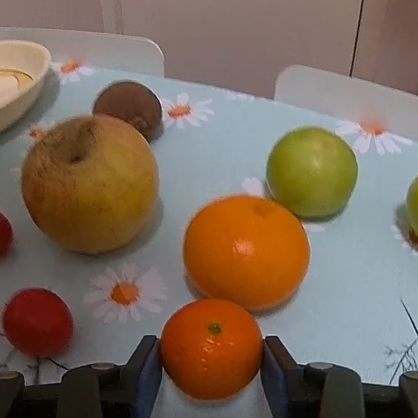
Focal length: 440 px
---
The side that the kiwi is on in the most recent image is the left.
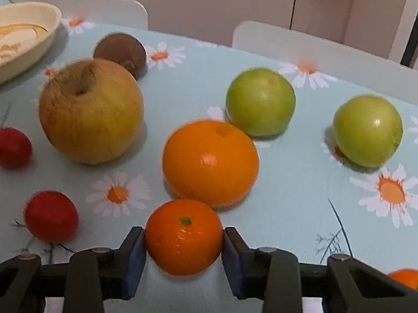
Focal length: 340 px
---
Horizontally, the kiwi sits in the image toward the left.
